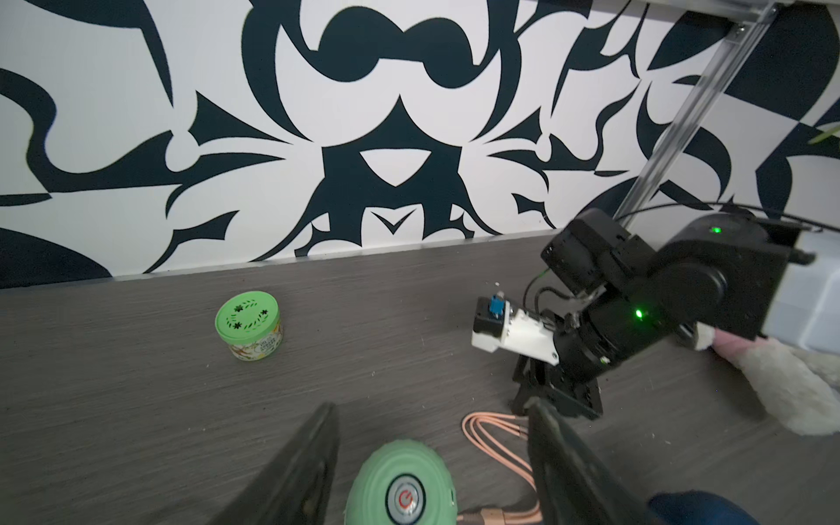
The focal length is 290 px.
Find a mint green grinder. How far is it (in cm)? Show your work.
Pixel: (404, 489)
Edges: (353, 482), (452, 482)
Apparent size = 452 - 353 = 99 px
True size: about 7.4 cm
Depth = focal length * true size / apparent size = 290 * 7.4 / 99 = 21.7 cm
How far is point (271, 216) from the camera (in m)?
0.477
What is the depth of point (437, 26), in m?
0.389
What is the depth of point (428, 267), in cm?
54.5
